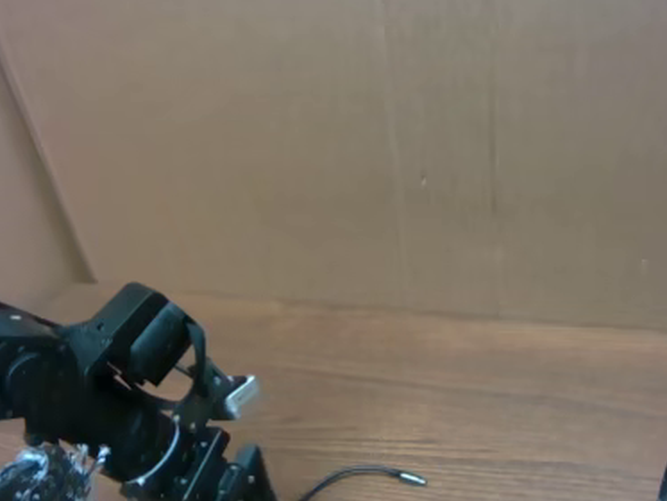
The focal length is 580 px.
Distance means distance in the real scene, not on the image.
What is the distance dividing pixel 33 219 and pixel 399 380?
80.8 cm

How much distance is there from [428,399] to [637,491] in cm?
26.6

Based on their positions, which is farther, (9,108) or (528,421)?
(9,108)

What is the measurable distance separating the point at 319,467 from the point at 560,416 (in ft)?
0.97

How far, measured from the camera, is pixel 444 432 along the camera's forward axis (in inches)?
27.11

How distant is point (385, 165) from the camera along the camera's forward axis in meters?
0.83

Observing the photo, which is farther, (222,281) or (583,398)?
(222,281)

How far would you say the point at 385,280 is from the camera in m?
0.92

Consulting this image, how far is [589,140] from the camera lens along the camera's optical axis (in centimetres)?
69.4

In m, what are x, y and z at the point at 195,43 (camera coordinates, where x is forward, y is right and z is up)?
(0.864, -0.197, 0.298)

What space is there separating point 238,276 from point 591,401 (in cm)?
62.4

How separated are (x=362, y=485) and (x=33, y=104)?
2.862ft

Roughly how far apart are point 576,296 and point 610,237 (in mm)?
103

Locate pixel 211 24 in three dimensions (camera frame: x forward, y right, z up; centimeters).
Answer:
(83.7, -16.8, 31.7)

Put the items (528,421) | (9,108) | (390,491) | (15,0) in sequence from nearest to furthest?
1. (390,491)
2. (528,421)
3. (15,0)
4. (9,108)

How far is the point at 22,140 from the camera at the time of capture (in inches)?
44.61

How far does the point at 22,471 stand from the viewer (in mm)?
84

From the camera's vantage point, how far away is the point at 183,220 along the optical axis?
41.15 inches

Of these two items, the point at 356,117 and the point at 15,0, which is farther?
the point at 15,0

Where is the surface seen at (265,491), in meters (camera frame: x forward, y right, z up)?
(0.501, -0.058, -0.208)

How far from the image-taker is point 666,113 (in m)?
0.64

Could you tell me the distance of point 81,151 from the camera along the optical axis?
3.508 feet

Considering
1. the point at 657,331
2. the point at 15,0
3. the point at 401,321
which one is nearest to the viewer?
the point at 657,331
